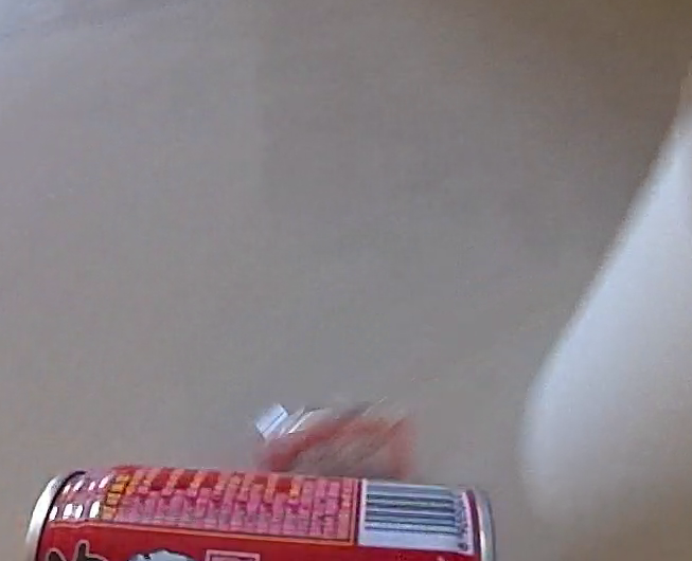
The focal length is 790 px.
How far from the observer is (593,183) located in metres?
0.53

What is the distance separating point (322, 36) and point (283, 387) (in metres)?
0.28

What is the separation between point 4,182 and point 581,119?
16.73 inches

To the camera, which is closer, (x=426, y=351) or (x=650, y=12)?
(x=426, y=351)

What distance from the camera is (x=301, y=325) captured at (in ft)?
1.59

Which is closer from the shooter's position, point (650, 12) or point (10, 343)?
point (10, 343)

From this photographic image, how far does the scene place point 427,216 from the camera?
514 millimetres

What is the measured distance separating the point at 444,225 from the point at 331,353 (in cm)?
11.5

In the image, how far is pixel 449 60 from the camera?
0.57m

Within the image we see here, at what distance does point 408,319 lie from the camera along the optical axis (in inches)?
19.09

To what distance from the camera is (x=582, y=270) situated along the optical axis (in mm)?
495

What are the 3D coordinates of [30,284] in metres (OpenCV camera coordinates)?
(-0.213, -0.003, 0.502)

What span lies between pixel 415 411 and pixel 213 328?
136 millimetres

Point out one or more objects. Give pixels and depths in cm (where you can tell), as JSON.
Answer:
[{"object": "glossy beige tiled floor", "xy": [43, 146], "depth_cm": 55.0}, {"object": "white plastic waste bin", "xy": [658, 400]}, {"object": "blurred red-and-silver wrapper", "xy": [335, 434], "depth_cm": 44.6}]

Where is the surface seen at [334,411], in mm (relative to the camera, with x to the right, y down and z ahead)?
(-7, 77, 457)

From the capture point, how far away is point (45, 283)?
50.2 cm

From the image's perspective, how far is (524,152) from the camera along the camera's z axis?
0.54 meters
